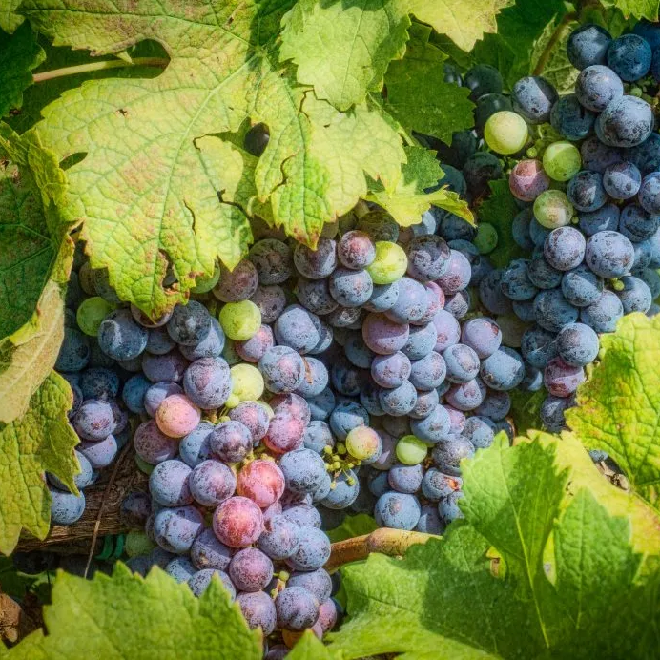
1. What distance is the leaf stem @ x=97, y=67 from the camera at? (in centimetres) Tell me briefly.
It's roughly 34.6 cm from the lens.
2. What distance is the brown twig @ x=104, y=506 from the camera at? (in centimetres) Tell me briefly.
It's 34.9 cm away.
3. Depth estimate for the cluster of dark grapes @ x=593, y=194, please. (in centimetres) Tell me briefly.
I'd say 34.2 cm.
